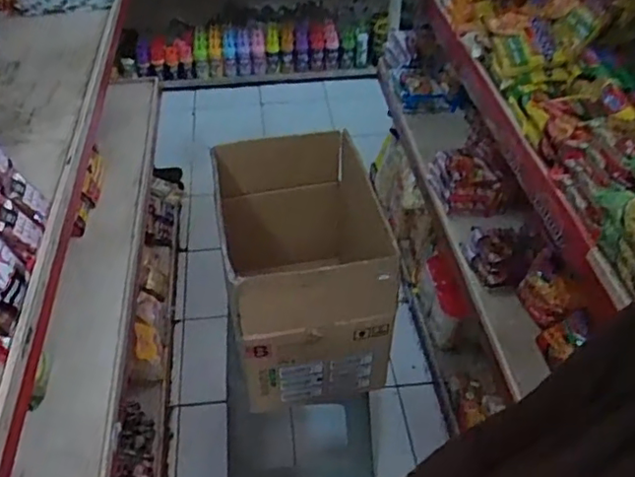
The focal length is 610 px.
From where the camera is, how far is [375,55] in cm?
280.3

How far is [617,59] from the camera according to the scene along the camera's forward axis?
107.5 centimetres

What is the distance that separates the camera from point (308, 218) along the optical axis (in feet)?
4.287

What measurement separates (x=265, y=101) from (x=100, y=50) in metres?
1.498

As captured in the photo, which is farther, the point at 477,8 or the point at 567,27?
the point at 477,8

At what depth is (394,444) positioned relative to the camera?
1651 millimetres

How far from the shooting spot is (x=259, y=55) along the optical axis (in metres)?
2.598

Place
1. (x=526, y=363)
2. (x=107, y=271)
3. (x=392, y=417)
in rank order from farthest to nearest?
(x=392, y=417) → (x=107, y=271) → (x=526, y=363)

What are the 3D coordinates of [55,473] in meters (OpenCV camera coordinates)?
(-0.444, 0.398, 1.015)

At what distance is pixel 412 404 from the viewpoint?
5.612ft

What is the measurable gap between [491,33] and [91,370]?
992 mm

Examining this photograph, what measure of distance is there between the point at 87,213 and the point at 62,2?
1.579 feet

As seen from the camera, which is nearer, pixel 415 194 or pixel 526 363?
pixel 526 363

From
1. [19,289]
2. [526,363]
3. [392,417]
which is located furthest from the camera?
[392,417]

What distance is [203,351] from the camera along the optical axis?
1.805m

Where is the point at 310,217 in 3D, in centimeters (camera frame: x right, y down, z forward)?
(-1.5, -4.5, 130.6)

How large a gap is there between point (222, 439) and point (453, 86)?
1.171 meters

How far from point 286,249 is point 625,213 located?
75.8 centimetres

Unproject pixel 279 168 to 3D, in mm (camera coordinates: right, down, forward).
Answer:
(-75, -137, 1191)

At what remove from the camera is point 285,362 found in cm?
101.9

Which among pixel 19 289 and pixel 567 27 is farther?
pixel 567 27

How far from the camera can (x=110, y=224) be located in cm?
149.2

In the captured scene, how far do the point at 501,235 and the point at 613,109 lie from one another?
1.500ft
